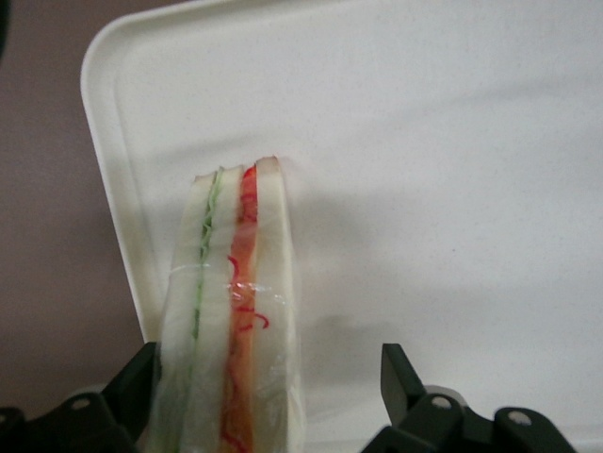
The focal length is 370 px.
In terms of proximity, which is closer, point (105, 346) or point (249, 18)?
point (249, 18)

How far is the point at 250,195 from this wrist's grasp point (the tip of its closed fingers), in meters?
0.072

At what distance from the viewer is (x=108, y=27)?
17.5 cm

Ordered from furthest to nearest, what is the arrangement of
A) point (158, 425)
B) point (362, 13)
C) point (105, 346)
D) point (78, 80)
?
point (105, 346), point (78, 80), point (362, 13), point (158, 425)

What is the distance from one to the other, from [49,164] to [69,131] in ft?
0.076

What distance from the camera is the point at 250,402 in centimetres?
12.7

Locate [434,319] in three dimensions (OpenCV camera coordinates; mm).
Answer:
(72, 48, 201)

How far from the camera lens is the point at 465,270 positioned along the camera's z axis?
0.194m

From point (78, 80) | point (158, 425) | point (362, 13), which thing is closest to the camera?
point (158, 425)

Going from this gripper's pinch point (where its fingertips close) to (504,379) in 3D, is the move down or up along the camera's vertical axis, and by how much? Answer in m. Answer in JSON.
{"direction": "down", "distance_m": 0.031}

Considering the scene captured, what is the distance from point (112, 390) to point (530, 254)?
0.197m

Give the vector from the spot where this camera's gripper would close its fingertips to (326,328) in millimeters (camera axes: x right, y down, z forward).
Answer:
(25, 3, 44)

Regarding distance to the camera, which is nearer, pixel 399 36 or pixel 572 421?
pixel 399 36

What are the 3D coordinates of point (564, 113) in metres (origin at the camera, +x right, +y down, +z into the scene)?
(0.125, -0.057, 0.175)

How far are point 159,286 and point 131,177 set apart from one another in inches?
2.48

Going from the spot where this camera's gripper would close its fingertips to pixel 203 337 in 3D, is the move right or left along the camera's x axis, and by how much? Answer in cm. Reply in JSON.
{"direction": "left", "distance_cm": 2.6}

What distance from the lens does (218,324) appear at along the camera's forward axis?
14.3 cm

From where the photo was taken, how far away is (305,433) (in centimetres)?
22.1

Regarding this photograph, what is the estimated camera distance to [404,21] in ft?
0.567

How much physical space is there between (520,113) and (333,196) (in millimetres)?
99

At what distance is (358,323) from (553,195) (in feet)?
0.393

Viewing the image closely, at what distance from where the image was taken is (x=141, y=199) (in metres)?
0.202

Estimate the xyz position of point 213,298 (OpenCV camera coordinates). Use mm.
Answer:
(-37, 27, 149)

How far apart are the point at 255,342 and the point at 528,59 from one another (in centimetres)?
17.7

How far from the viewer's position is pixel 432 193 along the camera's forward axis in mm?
188

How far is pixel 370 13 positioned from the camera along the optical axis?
0.569ft

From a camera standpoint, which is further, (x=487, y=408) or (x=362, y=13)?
(x=487, y=408)
